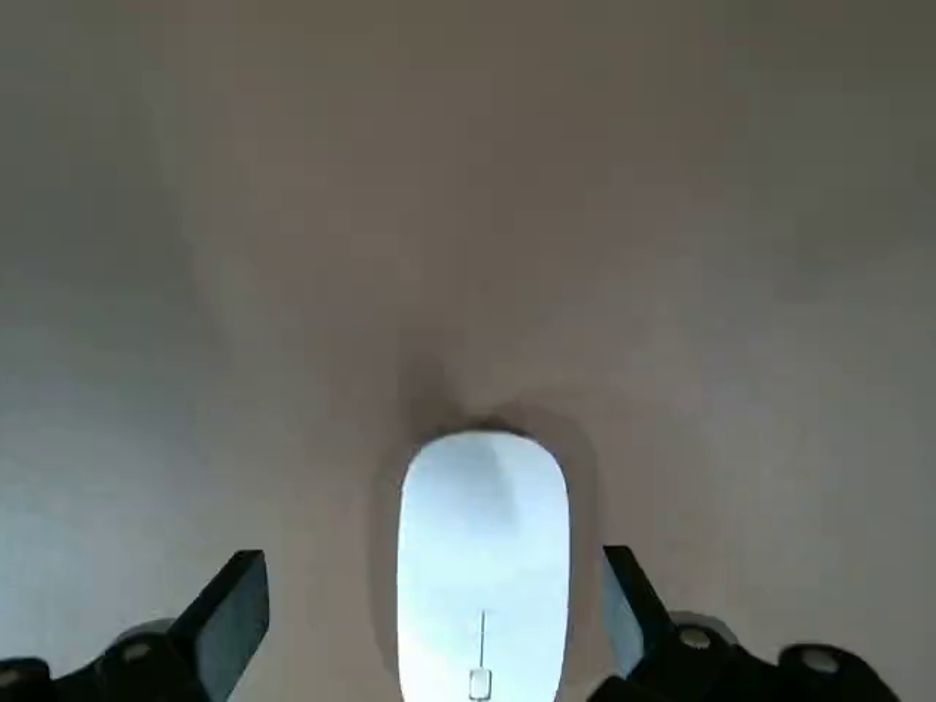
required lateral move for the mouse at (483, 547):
right
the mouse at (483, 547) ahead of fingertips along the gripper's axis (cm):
3
